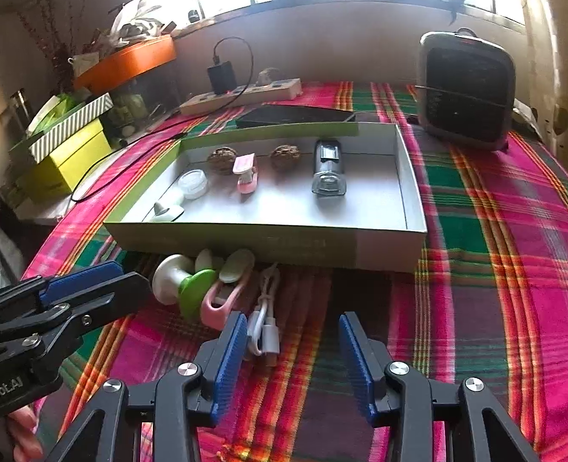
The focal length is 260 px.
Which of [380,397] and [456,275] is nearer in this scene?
[380,397]

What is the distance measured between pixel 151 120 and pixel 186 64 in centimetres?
18.6

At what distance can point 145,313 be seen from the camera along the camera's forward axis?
0.525 ft

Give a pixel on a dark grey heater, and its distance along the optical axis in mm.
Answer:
(465,90), 199 mm

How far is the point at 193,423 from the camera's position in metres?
0.06

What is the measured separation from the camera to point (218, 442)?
96mm

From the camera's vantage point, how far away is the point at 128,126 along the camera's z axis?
0.53 metres

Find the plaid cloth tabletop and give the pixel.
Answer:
(526,265)

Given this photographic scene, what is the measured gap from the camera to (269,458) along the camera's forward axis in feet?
0.29

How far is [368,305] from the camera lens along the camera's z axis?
13.8 cm

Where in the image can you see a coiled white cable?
(265, 325)

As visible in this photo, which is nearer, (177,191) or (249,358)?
(249,358)

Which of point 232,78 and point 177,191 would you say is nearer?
point 177,191

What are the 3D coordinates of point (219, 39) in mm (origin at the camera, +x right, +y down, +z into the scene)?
(-161, -478, 510)

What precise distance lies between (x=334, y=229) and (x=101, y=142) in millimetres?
557

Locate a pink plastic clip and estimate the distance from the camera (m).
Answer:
(224, 299), 0.138 m

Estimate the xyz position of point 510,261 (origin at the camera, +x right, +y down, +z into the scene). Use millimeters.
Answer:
(160, 17, 133)

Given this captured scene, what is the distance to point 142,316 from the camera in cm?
15.9

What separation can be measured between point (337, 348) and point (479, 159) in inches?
10.11

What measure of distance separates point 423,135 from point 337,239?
0.739ft

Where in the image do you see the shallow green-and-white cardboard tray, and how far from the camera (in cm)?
(414, 189), 15.2 cm

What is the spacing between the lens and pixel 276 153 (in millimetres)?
232
